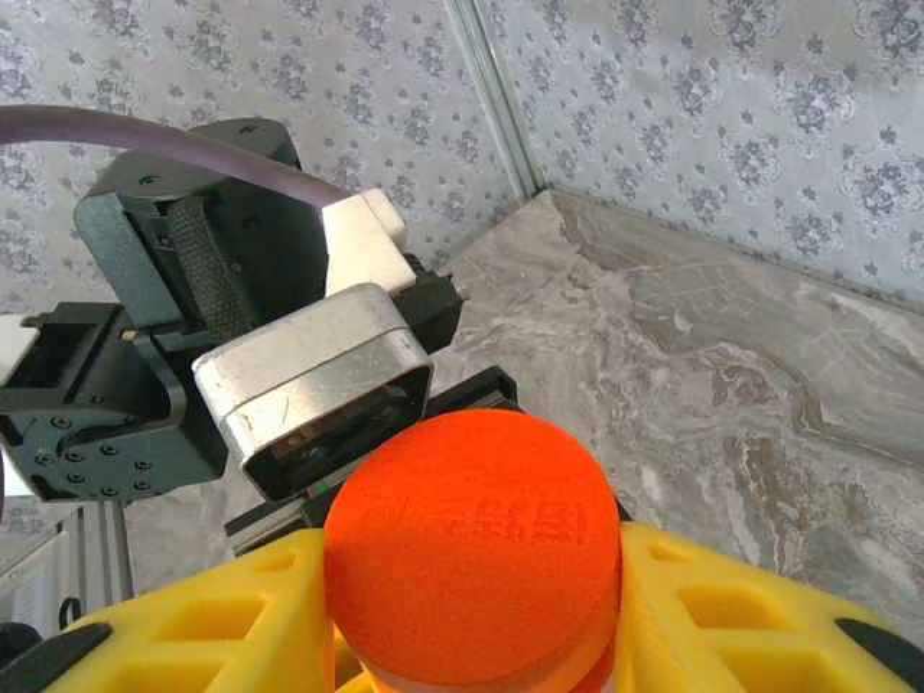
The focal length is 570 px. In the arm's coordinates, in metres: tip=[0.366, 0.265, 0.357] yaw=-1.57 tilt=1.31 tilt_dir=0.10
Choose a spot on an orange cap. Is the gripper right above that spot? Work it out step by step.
Orange cap: at (472, 540)
Spot straight below the gripper: (470, 560)
Error right in the picture ≈ 0.004 m
Error up in the picture ≈ -0.003 m
Picture right, in the arm's axes = (cos(yaw), sin(yaw)) = (cos(-1.57), sin(-1.57)) = (0.001, -1.000)
Picture up, in the arm's axes = (-sin(yaw), cos(yaw)) = (1.000, 0.001)
Move = error right × picture right + error up × picture up = 0.004 × (0.001, -1.000) + (-0.003) × (1.000, 0.001) = (-0.003, -0.004) m
New position = tip + move = (0.366, 0.265) + (-0.003, -0.004) = (0.363, 0.261) m
Distance to move = √((-0.003)² + (-0.004)²) = 0.005 m
Lined up (within 0.02 m)? 0.005 < 0.02, so yes
